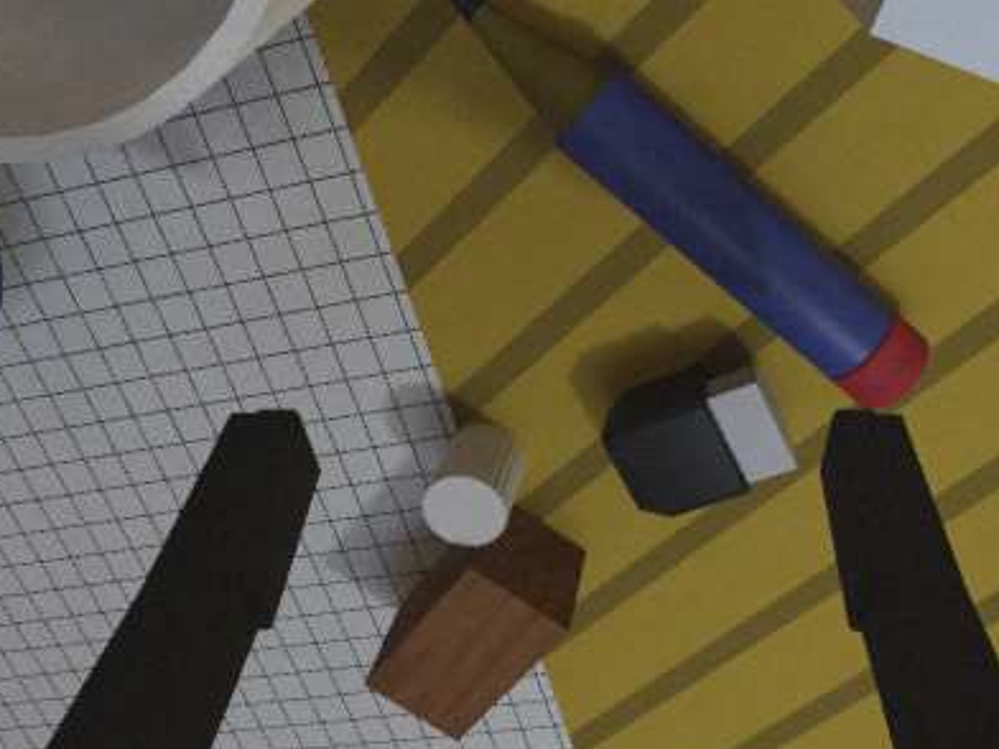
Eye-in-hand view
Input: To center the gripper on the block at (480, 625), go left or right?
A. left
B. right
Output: A
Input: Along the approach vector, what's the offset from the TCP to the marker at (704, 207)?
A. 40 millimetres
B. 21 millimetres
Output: A
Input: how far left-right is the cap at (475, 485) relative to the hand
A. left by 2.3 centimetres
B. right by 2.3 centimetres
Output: A
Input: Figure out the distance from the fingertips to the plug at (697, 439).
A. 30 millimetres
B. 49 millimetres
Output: B
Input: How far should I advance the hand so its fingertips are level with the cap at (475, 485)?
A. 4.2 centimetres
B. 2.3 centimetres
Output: B
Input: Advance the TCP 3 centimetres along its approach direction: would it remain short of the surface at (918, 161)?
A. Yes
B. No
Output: A
